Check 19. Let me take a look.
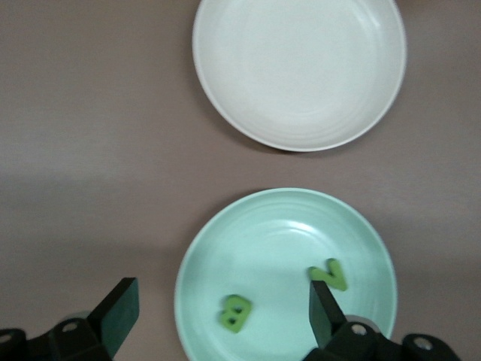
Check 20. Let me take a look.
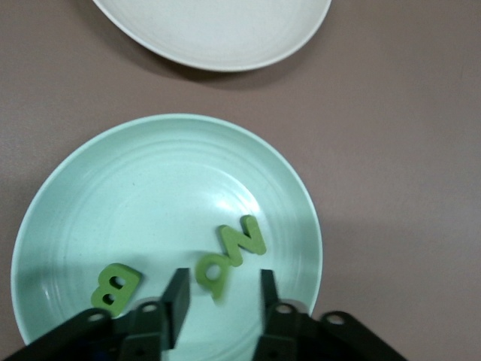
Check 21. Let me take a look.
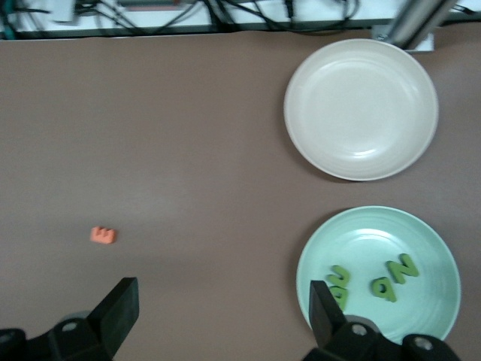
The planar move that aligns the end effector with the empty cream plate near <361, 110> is 178 millimetres right and 144 millimetres up.
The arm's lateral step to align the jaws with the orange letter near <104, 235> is 195 millimetres left.
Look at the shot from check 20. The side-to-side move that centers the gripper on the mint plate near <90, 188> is 89 millimetres left.
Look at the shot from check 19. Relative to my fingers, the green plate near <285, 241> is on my right.
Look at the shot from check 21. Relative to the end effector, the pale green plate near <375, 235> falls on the right.
